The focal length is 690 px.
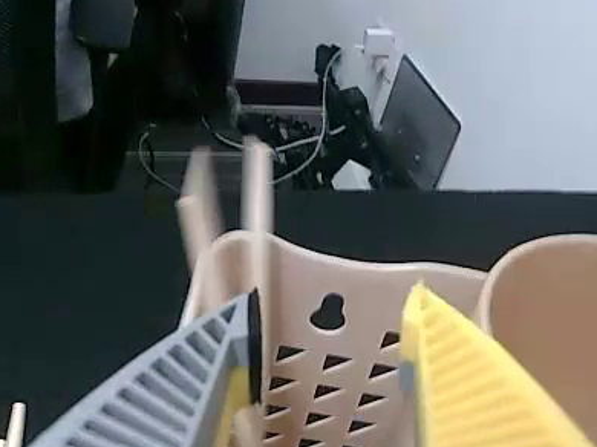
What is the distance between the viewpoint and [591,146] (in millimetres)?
1055

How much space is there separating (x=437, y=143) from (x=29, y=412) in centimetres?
123.8

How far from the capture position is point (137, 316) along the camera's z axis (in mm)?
383

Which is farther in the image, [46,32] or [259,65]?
[259,65]

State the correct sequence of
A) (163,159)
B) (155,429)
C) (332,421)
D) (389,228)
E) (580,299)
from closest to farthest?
(155,429), (580,299), (332,421), (389,228), (163,159)

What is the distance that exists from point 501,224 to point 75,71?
1.801 ft

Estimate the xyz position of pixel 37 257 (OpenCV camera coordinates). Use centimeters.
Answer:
(-14.9, 2.0, 40.1)

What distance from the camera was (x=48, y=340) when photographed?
362 millimetres

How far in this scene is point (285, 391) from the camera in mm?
249

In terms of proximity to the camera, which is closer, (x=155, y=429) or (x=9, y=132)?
(x=155, y=429)

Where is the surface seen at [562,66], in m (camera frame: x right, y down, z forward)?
(0.422, -0.251, 1.104)

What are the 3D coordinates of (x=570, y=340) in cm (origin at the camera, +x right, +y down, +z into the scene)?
(8.4, 3.6, 21.8)

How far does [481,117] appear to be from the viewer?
4.312ft

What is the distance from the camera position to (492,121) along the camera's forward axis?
4.208 ft

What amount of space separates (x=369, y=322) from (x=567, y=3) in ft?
3.324

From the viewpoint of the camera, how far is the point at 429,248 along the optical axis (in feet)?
1.530

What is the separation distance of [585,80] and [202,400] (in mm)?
1087

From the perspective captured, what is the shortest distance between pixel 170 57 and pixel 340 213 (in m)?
1.422

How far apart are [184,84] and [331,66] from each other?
1.345 ft

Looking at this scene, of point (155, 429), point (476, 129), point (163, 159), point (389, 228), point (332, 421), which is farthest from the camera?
point (163, 159)

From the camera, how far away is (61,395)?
0.341 meters

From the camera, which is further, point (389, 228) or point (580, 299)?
point (389, 228)

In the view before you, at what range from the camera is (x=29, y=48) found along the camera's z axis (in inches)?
25.07
